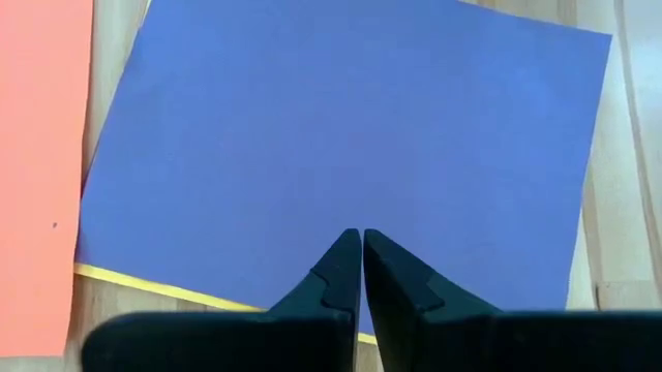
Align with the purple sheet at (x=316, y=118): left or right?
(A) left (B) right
(A) left

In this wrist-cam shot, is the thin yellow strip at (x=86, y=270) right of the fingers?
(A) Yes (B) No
(B) No

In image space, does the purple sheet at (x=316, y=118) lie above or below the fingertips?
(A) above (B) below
(A) above

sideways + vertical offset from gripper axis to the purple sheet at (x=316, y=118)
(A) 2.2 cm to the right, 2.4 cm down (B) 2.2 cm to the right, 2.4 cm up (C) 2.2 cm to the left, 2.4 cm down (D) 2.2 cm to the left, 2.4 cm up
(D) 2.2 cm to the left, 2.4 cm up

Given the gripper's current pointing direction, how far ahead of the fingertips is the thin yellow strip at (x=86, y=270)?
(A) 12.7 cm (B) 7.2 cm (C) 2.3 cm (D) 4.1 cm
(B) 7.2 cm

